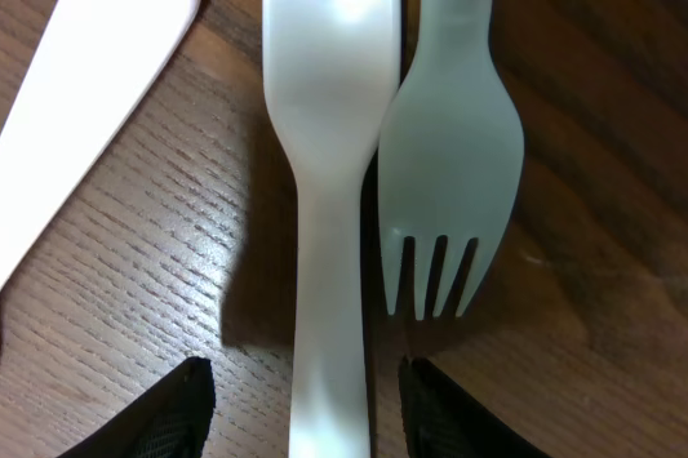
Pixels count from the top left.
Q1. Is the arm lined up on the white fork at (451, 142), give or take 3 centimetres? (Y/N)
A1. N.

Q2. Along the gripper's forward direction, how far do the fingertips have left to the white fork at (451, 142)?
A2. It's 0.7 centimetres.

